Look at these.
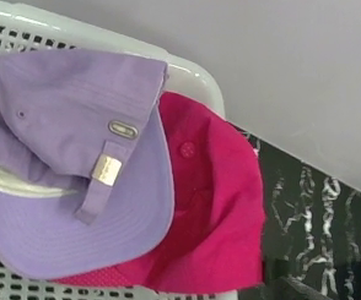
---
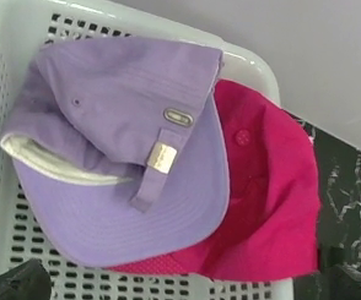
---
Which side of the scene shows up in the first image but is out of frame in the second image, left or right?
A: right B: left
A: right

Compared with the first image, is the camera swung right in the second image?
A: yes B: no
B: no

